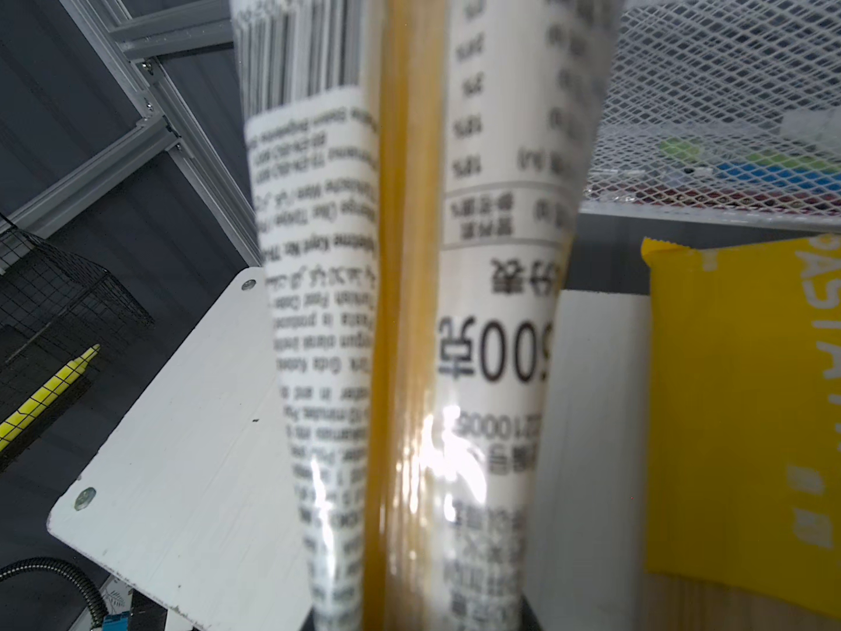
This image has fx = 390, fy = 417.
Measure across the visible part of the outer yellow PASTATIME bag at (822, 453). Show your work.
True span ~ 12.7 cm
Edges: (820, 237), (824, 614)
Span in pixels = sqrt((824 - 820)**2 + (614 - 237)**2) = 377 px
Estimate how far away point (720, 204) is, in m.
0.217
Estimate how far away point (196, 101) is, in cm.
54.6
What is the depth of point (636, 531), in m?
0.144
